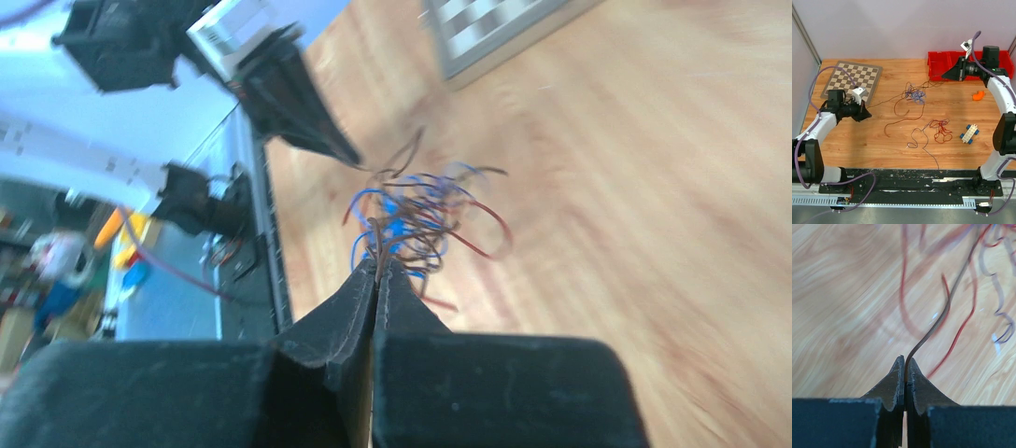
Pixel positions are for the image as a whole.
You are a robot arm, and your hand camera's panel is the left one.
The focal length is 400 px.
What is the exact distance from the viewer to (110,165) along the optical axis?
20.28 inches

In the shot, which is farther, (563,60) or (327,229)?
(327,229)

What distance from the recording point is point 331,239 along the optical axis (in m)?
0.537

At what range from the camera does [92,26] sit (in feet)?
1.107

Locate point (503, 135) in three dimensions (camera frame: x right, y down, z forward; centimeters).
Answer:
(11.6, -9.0, 42.0)

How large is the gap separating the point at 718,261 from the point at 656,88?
155 millimetres

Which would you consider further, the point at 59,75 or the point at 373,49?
the point at 373,49

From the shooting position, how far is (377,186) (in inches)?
20.20

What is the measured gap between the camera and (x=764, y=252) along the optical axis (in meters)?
0.265

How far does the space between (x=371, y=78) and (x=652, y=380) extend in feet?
1.631

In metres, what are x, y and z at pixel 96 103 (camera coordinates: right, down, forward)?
(-0.561, -0.224, 0.753)

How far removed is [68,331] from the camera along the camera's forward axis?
2.797 meters

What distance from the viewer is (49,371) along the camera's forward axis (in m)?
0.032

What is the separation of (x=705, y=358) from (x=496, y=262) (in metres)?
0.169

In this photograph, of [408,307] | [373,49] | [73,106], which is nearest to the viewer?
[408,307]

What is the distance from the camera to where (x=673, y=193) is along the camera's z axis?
30.8 centimetres

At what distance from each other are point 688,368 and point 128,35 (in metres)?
0.501
